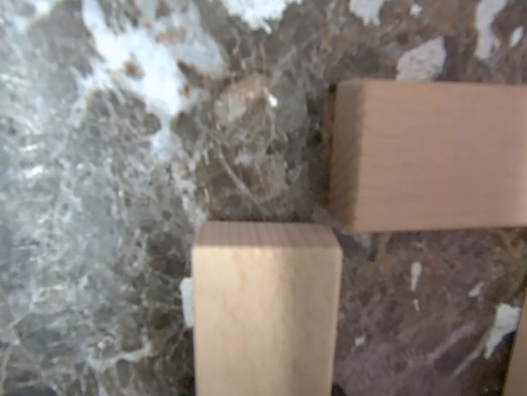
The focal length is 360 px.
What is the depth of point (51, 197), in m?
0.078
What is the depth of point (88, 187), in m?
0.079
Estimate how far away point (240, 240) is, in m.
0.075
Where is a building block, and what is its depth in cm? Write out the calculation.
Location: (264, 313)
Opposite edges: (194, 372), (333, 372)
Span in the image = 333 - 194 = 139 px
True span ≈ 3.0 cm
Depth = focal length · true span / span in the image = 360 · 3.0 / 139 = 7.8 cm
